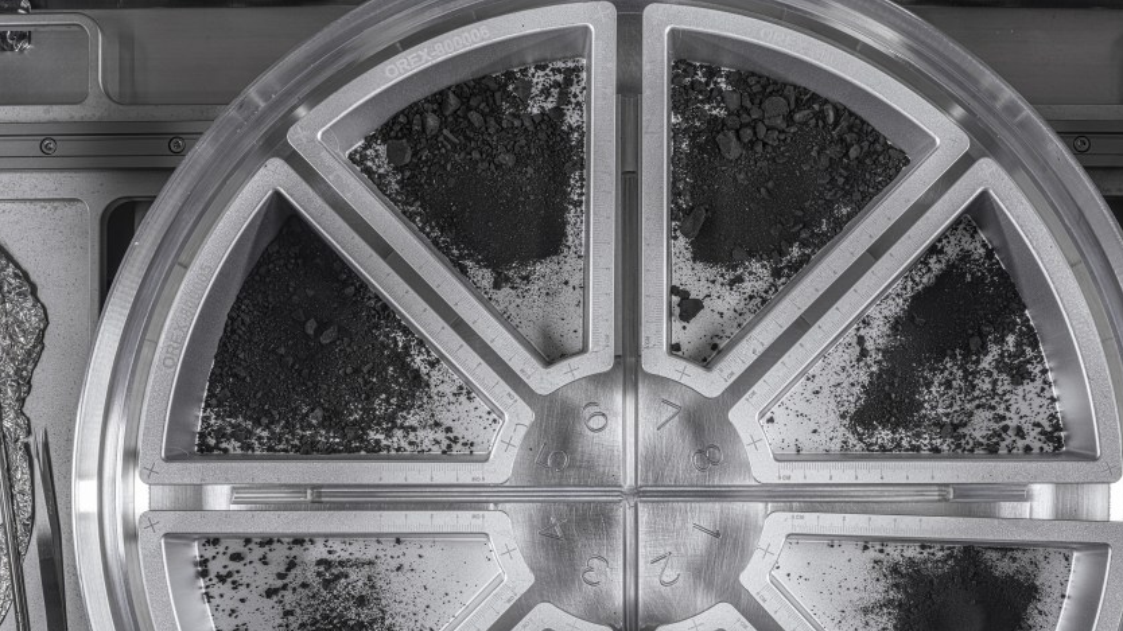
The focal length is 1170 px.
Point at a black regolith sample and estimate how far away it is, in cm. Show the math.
Location: (498, 191)
Endpoints: (454, 86), (570, 354)
Size in pixels = √((570 − 454)² + (354 − 86)²) = 292 px
Actual size ≈ 11.1 cm
Distance from the camera = focal length × actual size / size in pixels = 1170 × 11.1 / 292 = 44.5 cm
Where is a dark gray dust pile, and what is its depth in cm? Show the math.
Location: (756, 194)
Endpoints: (687, 357), (803, 89)
Size in pixels = √((803 − 687)² + (357 − 89)²) = 292 px
Actual size ≈ 11.1 cm
Distance from the camera = focal length × actual size / size in pixels = 1170 × 11.1 / 292 = 44.5 cm
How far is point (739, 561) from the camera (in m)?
0.435
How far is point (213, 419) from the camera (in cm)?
44.2
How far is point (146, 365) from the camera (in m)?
0.421
